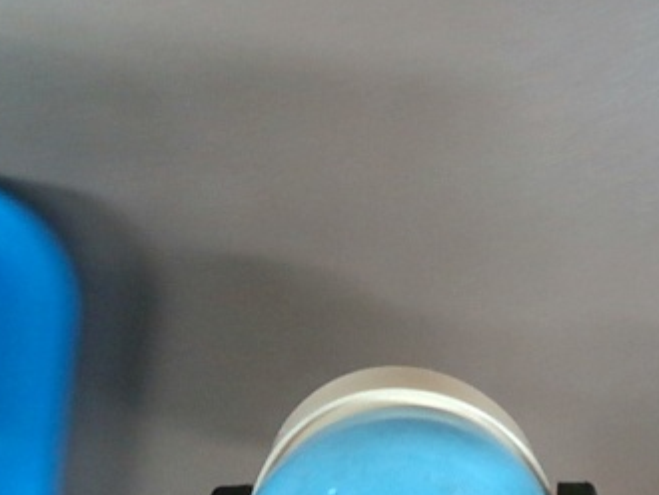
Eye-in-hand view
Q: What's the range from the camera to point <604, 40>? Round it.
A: Somewhere near 23 centimetres.
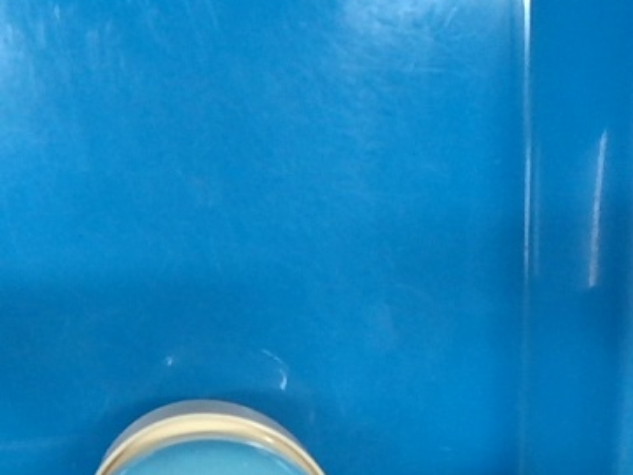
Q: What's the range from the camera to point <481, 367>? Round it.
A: Somewhere near 17 centimetres.
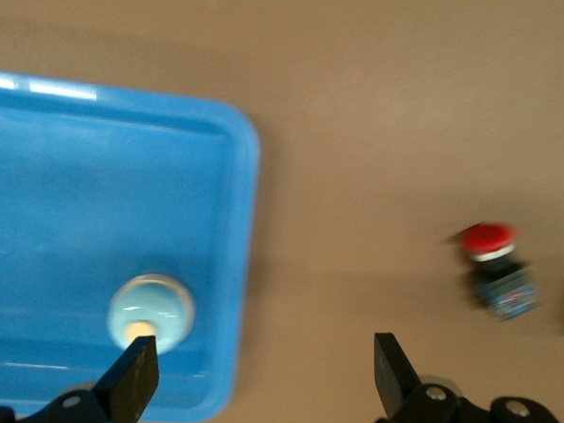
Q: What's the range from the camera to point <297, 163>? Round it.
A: Somewhere near 31 centimetres.
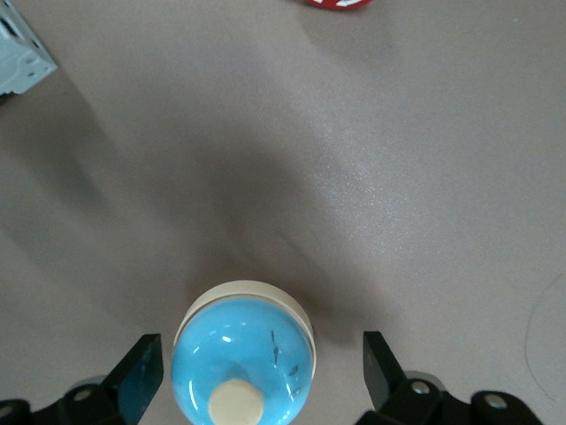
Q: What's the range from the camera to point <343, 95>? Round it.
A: Somewhere near 14 centimetres.
